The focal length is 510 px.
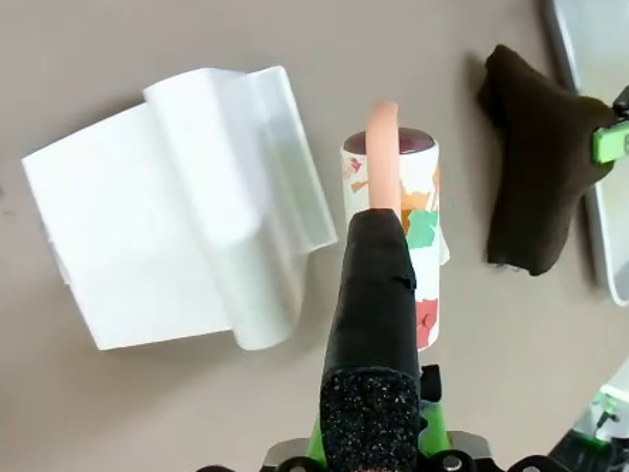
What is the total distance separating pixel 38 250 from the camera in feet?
0.741

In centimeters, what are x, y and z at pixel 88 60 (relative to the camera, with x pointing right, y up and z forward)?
(-11.4, 8.8, 23.1)

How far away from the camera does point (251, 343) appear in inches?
7.76

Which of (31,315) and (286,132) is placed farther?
(286,132)

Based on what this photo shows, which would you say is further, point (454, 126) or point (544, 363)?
point (544, 363)

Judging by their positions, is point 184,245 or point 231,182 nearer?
point 231,182

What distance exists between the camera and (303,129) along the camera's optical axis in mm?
299

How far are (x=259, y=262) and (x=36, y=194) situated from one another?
0.393 ft

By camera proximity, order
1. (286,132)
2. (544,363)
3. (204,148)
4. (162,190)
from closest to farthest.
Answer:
(204,148) → (162,190) → (286,132) → (544,363)

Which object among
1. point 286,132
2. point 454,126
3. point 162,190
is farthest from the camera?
point 454,126

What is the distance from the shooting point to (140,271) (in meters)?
0.216

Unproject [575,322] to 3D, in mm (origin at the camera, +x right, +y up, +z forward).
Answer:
(270, -90, 481)

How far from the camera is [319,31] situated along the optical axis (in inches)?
11.82

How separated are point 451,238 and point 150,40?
0.812 ft

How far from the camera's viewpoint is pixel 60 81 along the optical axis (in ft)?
0.738

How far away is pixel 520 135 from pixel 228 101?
25.1 centimetres

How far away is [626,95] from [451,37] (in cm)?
14.9

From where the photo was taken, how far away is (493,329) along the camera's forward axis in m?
0.406

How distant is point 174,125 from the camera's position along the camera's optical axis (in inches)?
6.87

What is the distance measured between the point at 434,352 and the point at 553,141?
0.177 m

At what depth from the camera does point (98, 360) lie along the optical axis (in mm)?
245

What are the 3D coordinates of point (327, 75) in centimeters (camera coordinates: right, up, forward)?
(0.8, 9.8, 30.6)

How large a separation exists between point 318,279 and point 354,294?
0.188 meters
